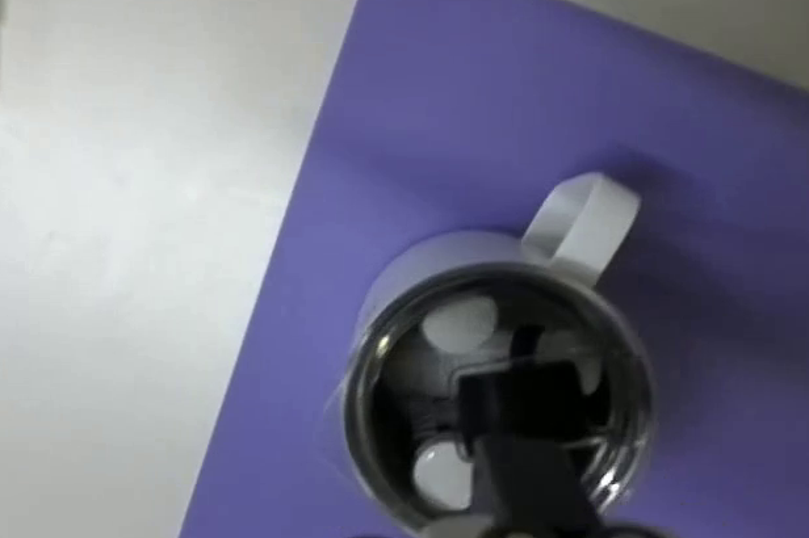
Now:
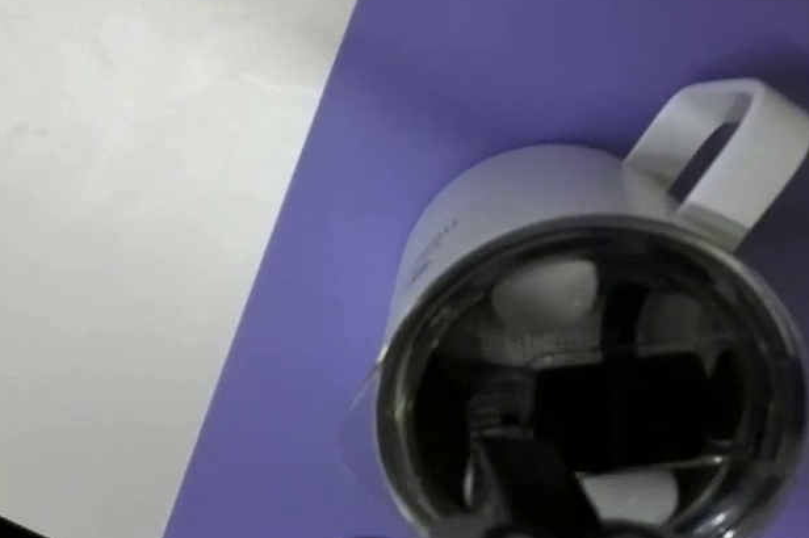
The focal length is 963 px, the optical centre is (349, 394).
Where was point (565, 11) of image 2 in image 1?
[468, 132]
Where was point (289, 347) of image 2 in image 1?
[270, 398]
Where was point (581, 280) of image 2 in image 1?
[486, 310]
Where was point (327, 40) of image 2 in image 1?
[293, 159]
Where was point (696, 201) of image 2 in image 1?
[562, 254]
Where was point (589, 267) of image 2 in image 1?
[490, 300]
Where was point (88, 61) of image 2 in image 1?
[107, 180]
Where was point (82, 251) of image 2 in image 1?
[101, 328]
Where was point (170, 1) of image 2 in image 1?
[171, 135]
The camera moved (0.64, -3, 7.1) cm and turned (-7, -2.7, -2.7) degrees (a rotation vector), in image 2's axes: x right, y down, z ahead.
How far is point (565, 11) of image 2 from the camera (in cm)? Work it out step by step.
Match in image 1: (468, 132)
Lens distortion: small
Corrected for the turn = (468, 132) rotated by (7, 2.7, 2.7) degrees = (536, 6)
Disparity in x = 536 - 565 = -29 px
Pixels from centre = 536 - 349 = 187 px
Depth = (focal length × move right - pixels from centre × move ahead) / disparity = (963 × 0.64 - 187 × 7.1) / (-29) = (616.32 - 1327.7) / (-29) = -711.38 / (-29) = 24.5 cm
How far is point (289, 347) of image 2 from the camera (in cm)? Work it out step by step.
Match in image 1: (270, 398)
Lens distortion: small
Corrected for the turn = (270, 398) rotated by (7, 2.7, 2.7) degrees = (318, 277)
Disparity in y = 277 - 347 = -70 px
Pixels from centre = 277 - 394 = -117 px
Depth = (focal length × move down - pixels from centre × move ahead) / disparity = (963 × (-3) - (-117) × 7.1) / (-70) = (-2889 - (-830.7)) / (-70) = -2058.3 / (-70) = 29.4 cm
